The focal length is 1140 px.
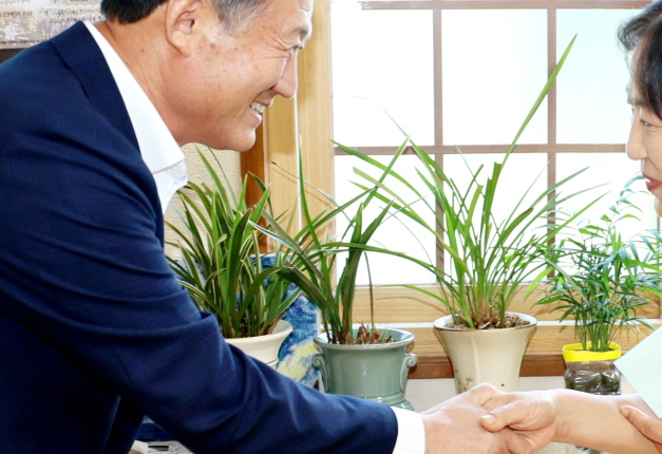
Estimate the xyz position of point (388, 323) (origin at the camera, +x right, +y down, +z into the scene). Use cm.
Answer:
(13, 22, 259)

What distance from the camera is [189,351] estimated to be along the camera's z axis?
4.28 feet

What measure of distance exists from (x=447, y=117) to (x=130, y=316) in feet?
5.02

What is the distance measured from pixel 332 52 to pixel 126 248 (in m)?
1.45

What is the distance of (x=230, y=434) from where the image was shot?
135cm

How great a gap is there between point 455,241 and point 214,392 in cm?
93

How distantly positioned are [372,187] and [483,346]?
2.00ft

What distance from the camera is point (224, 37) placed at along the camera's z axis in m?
1.46

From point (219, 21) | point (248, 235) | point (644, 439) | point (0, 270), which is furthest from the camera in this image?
point (248, 235)

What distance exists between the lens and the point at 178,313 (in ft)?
4.28

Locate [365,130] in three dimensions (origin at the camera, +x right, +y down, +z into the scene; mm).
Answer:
(82, -223, 2655)

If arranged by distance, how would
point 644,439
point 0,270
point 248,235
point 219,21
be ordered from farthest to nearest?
point 248,235 → point 644,439 → point 219,21 → point 0,270

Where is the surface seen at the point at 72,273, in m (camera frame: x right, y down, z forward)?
(-0.27, 0.05, 1.22)

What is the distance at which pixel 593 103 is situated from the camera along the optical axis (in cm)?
265

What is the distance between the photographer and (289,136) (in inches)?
98.9

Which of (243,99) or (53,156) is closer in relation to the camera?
(53,156)

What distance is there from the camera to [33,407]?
1.27 m

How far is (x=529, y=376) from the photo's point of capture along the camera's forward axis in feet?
8.35

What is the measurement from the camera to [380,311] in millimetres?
2593

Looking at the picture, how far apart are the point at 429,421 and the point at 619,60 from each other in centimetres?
129

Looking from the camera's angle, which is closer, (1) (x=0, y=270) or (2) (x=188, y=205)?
(1) (x=0, y=270)

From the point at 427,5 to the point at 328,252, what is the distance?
0.82 meters

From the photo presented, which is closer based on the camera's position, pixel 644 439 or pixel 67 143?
pixel 67 143
